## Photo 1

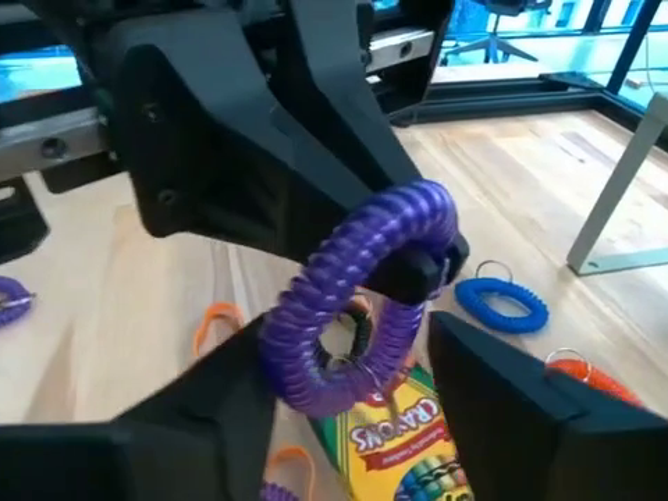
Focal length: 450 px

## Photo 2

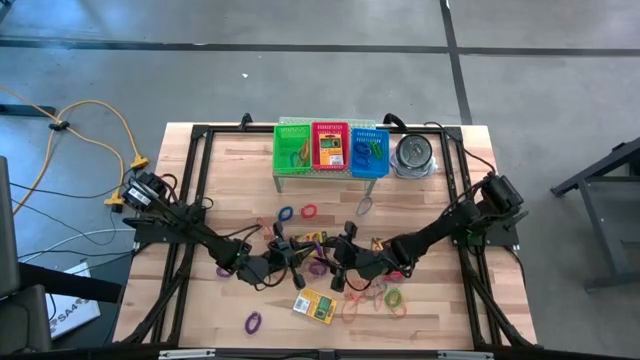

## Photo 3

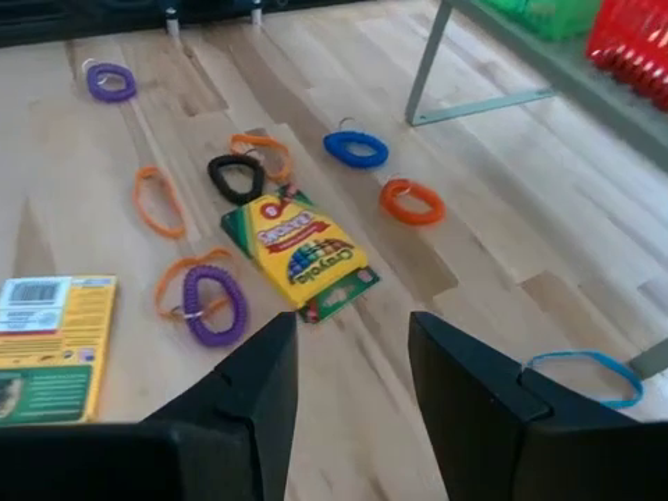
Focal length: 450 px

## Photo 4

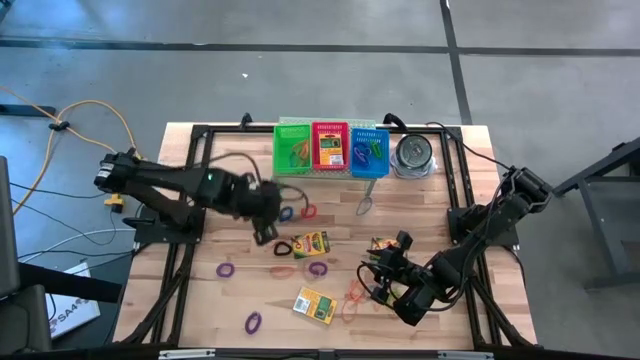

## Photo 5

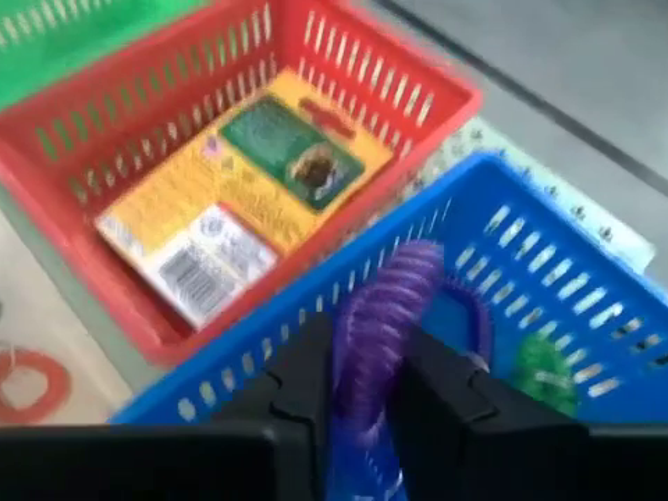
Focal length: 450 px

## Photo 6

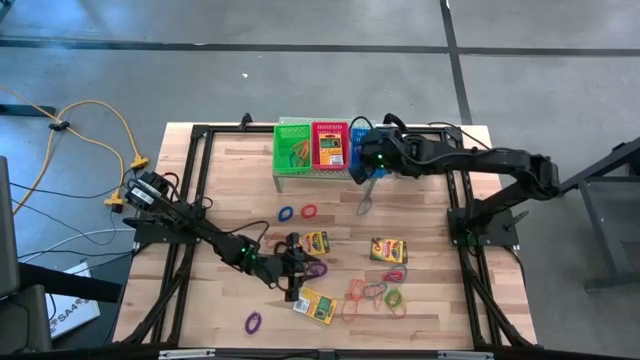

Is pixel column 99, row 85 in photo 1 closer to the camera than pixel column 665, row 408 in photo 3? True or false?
true
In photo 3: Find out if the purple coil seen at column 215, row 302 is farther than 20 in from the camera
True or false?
false
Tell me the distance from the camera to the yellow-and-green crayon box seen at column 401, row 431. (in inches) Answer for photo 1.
9.1 in
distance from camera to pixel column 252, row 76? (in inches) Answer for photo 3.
19.3 in
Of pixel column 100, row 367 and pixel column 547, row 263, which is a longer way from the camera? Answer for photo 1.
pixel column 547, row 263
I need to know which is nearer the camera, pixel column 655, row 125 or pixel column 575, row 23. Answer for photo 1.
pixel column 655, row 125
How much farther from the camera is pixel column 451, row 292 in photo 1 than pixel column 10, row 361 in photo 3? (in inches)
2.6 in
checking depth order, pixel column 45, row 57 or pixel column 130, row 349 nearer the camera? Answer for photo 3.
pixel column 130, row 349
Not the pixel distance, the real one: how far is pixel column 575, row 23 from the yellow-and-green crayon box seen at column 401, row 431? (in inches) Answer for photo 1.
159.5 in
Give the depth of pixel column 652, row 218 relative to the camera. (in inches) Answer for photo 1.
16.2 in
